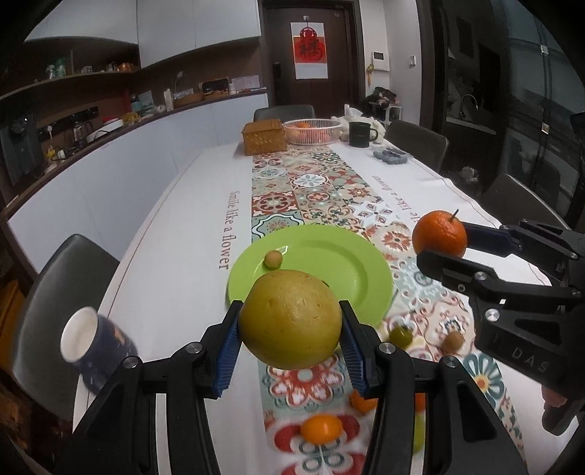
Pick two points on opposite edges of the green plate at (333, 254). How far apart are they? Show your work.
True size ~ 22.1 cm
Edges: (239, 256), (392, 282)
Size in the image = sqrt((392 - 239)**2 + (282 - 256)**2) = 155 px
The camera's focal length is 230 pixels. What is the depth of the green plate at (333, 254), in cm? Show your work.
Distance from the camera = focal length * true size / size in the image = 230 * 22.1 / 155 = 32.8 cm
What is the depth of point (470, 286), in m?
0.085
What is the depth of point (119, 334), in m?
0.201
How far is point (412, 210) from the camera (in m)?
0.433
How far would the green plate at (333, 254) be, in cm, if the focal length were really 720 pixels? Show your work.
Distance from the camera = focal length * true size / size in the image = 720 * 22.1 / 155 = 102.7 cm
